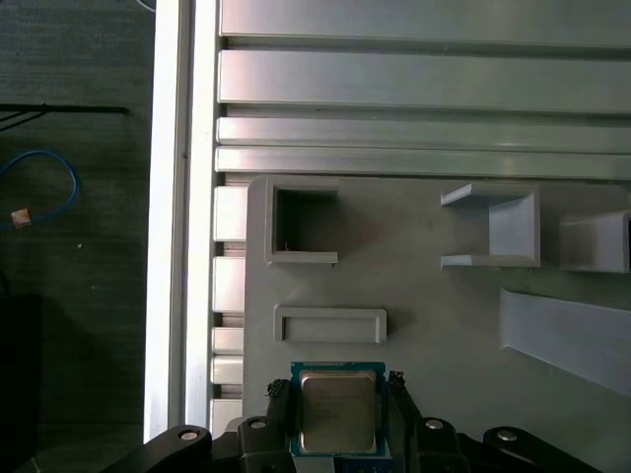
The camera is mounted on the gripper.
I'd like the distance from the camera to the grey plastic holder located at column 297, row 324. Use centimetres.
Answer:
20.5 cm.
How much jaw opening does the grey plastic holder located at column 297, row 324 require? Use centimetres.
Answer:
1.8 cm.
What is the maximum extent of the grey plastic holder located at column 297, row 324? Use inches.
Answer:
2.3 in.
